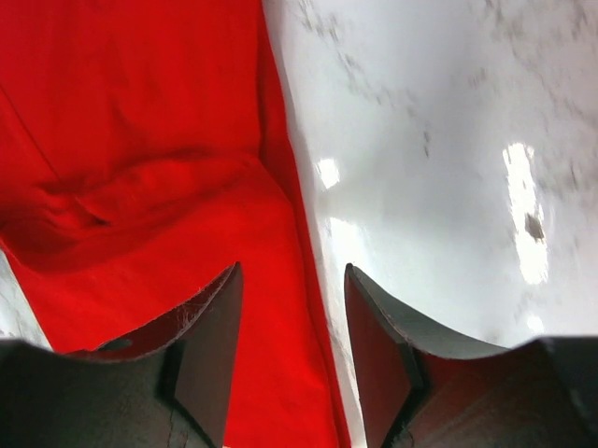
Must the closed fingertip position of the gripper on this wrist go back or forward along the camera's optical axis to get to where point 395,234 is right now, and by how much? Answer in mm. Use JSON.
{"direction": "forward", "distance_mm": 23}

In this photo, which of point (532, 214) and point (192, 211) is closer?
point (532, 214)

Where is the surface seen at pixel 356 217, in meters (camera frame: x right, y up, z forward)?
(0.028, 0.003, 0.177)

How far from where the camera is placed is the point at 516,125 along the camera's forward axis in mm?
138

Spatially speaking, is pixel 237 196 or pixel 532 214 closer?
pixel 532 214

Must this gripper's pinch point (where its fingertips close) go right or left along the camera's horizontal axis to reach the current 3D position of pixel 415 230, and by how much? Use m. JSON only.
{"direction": "right", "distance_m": 0.056}

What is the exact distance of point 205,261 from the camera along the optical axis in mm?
214

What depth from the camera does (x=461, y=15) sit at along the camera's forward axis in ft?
0.437

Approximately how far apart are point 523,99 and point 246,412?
0.755 ft

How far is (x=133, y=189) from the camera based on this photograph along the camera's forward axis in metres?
0.212

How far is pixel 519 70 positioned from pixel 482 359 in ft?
0.428

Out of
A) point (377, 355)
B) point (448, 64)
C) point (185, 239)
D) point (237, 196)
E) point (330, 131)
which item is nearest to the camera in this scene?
point (377, 355)

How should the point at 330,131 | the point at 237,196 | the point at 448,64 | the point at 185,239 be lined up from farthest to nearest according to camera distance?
1. the point at 185,239
2. the point at 237,196
3. the point at 330,131
4. the point at 448,64

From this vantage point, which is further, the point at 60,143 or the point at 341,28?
the point at 60,143

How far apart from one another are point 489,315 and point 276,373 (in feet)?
0.407

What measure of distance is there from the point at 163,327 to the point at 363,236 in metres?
0.114

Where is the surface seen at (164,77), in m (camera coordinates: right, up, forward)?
(-0.068, 0.076, 0.185)

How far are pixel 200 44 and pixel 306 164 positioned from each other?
0.076 m

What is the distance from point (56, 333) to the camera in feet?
0.976

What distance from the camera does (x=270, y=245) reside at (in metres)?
0.194

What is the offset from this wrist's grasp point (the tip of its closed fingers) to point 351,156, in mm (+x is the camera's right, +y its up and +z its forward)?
(27, 52, 18)

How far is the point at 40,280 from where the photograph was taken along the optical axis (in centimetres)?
27.7

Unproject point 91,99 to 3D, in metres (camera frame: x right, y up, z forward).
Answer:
(-0.118, 0.072, 0.207)

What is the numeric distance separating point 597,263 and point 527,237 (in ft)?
0.087

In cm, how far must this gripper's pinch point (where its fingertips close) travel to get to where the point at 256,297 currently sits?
6.4

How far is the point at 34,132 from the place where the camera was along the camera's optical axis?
9.31 inches

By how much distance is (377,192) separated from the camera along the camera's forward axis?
168 mm
